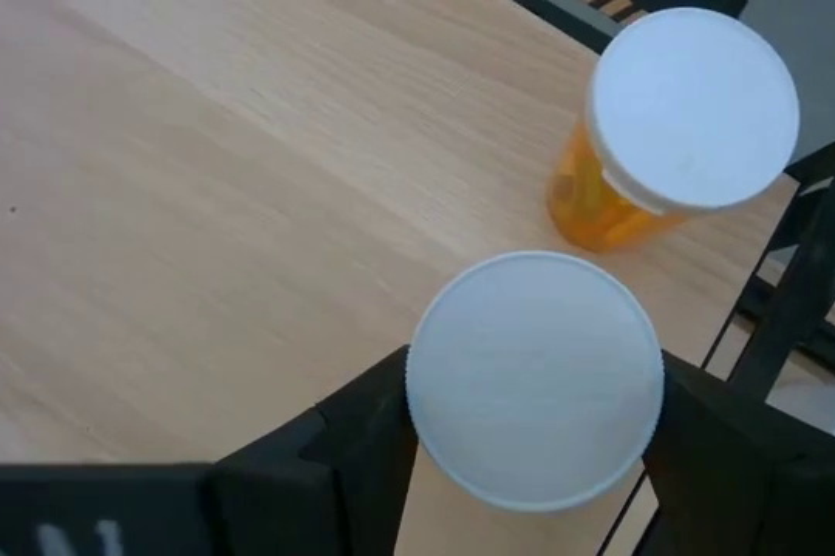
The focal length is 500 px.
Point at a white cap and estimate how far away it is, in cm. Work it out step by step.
Pixel: (534, 376)
Edge pixels: (535, 252), (535, 510)
Size in pixels = 510 - 252 = 258 px
True size ≈ 4.6 cm
Distance = focal length · true size / size in pixels = 500 · 4.6 / 258 = 8.9 cm
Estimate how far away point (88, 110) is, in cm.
16.4
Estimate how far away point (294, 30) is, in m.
0.17
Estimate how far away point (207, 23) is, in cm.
17.0
